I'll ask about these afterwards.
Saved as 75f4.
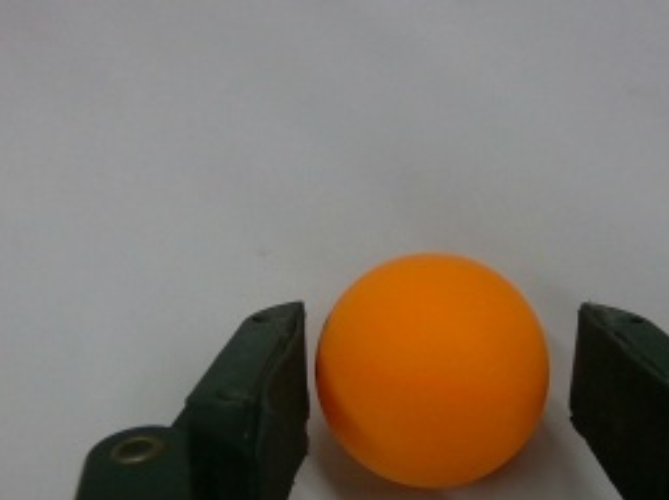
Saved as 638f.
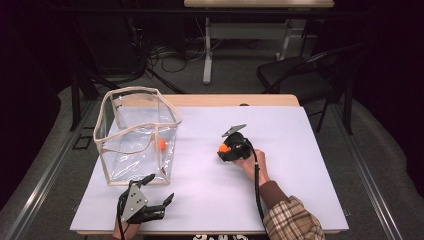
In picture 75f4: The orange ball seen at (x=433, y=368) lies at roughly 78 millimetres from the camera.
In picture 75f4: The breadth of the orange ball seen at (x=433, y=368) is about 34 millimetres.
